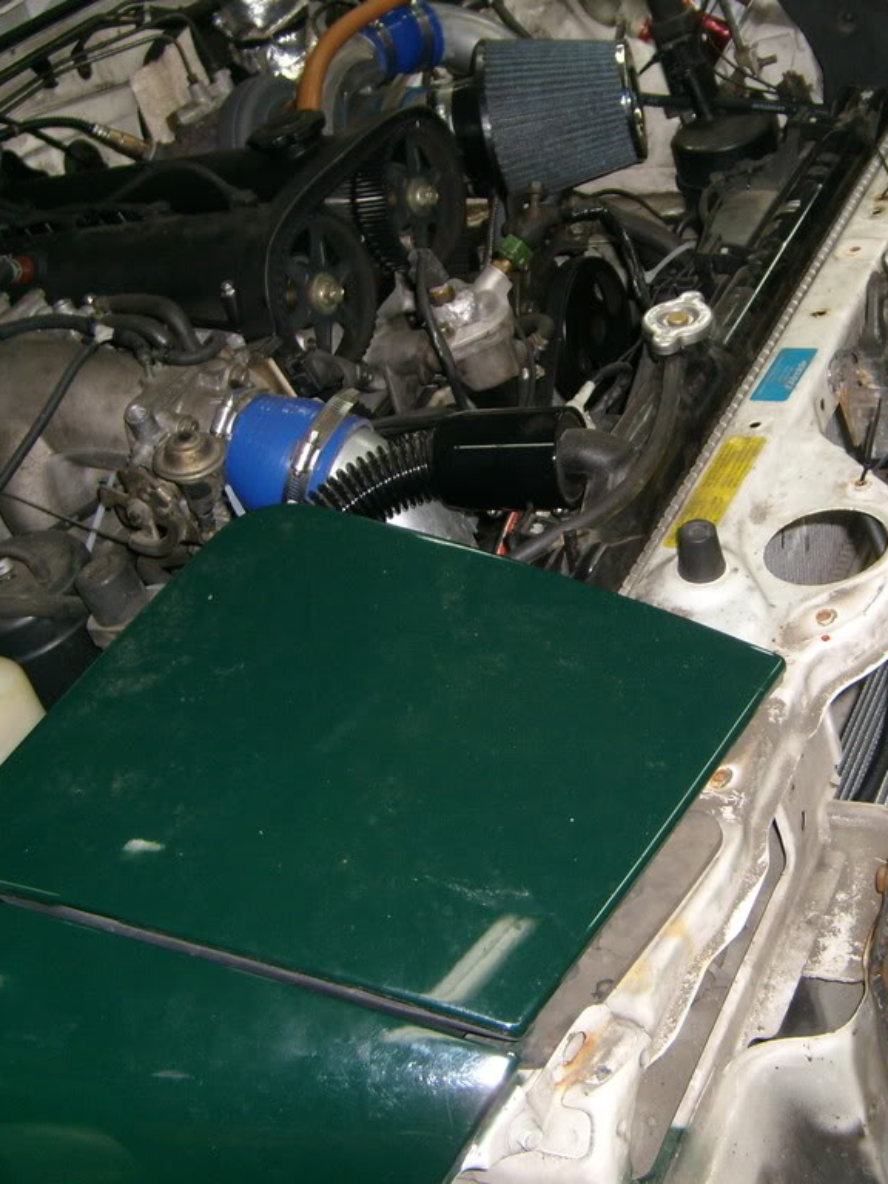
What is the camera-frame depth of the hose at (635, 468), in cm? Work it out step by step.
Opposite edges: (681, 357), (522, 562)
Real span across the view: about 18.6 cm
Span in the image = sqrt((681 - 522)^2 + (562 - 357)^2) = 259 px
Focal length: about 1590 px
Distance from the camera = focal length * real span / span in the image = 1590 * 18.6 / 259 = 114.2 cm
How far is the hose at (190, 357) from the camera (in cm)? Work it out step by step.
Opposite edges: (162, 362), (225, 340)
Real span across the view: about 4.8 cm
Span in the image = sqrt((225 - 162)^2 + (362 - 340)^2) = 67 px
Distance from the camera = focal length * real span / span in the image = 1590 * 4.8 / 67 = 113.9 cm
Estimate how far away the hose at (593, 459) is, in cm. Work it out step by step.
Opposite edges: (556, 455), (631, 455)
Real span across the view: about 5.6 cm
Span in the image = 631 - 556 = 75 px
Distance from the camera = focal length * real span / span in the image = 1590 * 5.6 / 75 = 118.7 cm
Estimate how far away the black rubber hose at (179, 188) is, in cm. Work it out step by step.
Opposite edges: (103, 196), (256, 196)
Real span across the view: about 12.7 cm
Span in the image = 256 - 103 = 153 px
Distance from the camera = focal length * real span / span in the image = 1590 * 12.7 / 153 = 132.0 cm
